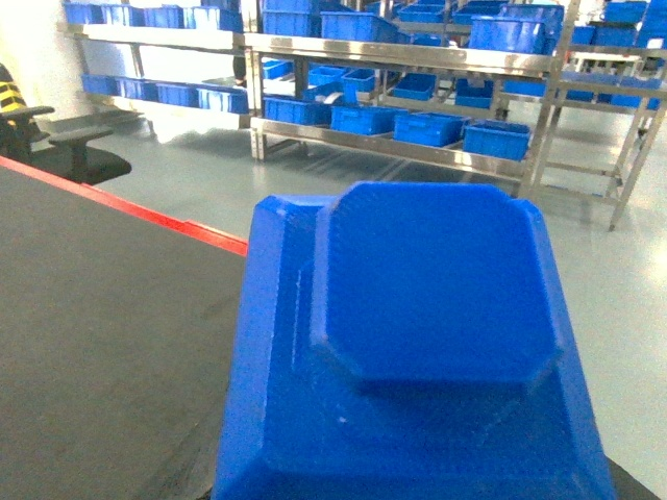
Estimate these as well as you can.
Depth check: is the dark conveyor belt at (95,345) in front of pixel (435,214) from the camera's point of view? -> No.
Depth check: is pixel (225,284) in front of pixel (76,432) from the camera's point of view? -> No.
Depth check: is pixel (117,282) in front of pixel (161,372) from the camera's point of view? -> No.
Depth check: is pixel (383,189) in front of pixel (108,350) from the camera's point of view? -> Yes.
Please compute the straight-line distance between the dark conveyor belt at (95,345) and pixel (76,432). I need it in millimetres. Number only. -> 102
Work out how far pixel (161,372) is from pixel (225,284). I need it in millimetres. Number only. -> 144
